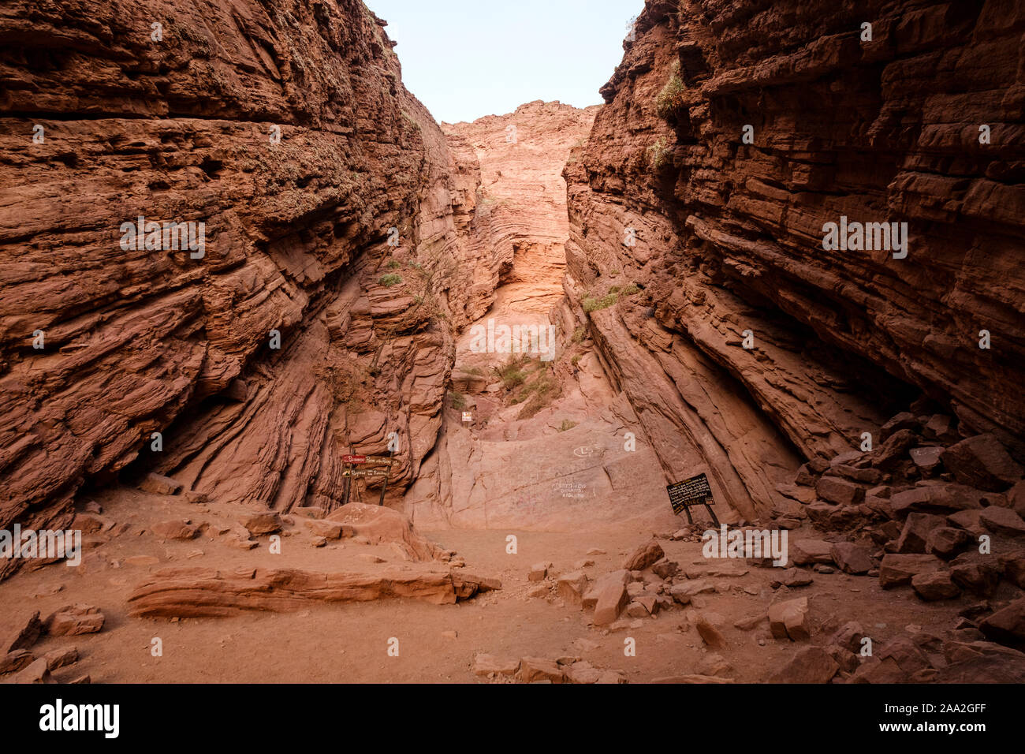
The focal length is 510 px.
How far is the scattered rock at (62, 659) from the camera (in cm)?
545.3
